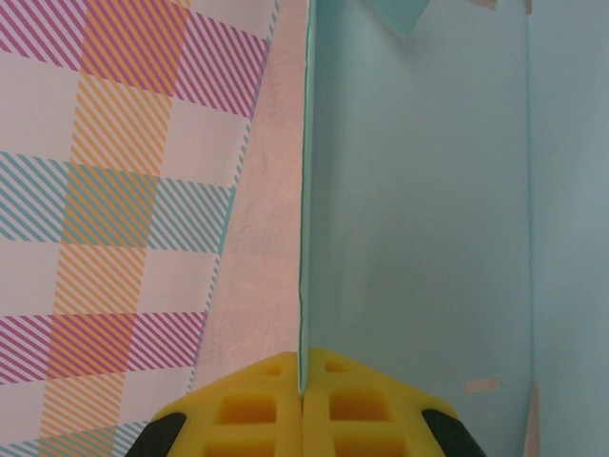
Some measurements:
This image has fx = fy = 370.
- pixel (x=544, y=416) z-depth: 146 mm.
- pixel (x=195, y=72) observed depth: 396 mm.
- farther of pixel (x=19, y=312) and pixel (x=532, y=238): Pixel (x=19, y=312).
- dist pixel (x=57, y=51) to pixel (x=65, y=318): 278 mm.
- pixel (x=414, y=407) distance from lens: 64 mm.
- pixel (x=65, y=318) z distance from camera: 418 mm.
